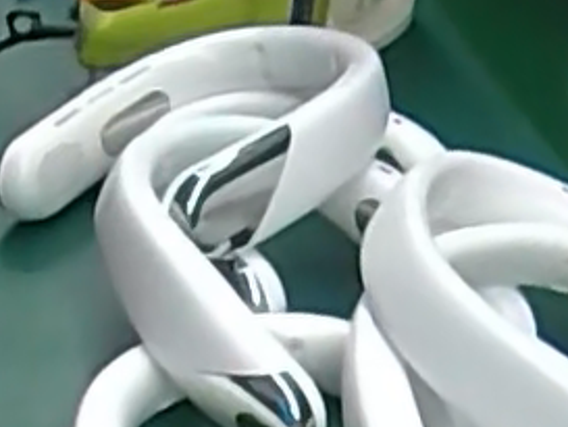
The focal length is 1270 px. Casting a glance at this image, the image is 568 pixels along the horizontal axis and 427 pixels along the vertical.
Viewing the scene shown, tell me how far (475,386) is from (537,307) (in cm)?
13.8

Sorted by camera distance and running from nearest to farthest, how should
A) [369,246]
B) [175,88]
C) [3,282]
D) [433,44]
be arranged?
[369,246], [3,282], [175,88], [433,44]

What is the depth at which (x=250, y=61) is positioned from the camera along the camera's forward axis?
80.8cm

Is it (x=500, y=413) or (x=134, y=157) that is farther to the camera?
(x=134, y=157)

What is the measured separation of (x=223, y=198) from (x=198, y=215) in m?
0.018

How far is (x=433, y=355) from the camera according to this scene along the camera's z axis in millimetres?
548

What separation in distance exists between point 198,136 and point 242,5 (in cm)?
16.2

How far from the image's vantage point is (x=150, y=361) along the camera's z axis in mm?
608

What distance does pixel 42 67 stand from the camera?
0.842 m

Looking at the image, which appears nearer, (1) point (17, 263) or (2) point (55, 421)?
(2) point (55, 421)

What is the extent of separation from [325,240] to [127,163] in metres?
0.122

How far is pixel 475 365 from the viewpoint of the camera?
53.4 centimetres

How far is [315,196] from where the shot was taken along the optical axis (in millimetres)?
687

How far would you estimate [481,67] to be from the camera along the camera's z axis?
1027 mm

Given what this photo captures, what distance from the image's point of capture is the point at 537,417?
53.3 cm

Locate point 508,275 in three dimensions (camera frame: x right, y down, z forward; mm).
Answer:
(115, 32, 648)

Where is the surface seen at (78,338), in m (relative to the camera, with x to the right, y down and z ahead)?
(-0.112, 0.068, 0.691)

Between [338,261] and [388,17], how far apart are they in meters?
0.335

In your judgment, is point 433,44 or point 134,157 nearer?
point 134,157

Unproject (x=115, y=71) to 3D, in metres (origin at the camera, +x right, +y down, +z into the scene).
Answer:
(-0.106, -0.089, 0.798)

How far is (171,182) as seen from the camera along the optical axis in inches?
25.12

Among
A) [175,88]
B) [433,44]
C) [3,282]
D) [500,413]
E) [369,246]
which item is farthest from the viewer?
[433,44]

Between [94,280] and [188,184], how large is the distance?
10.7 centimetres
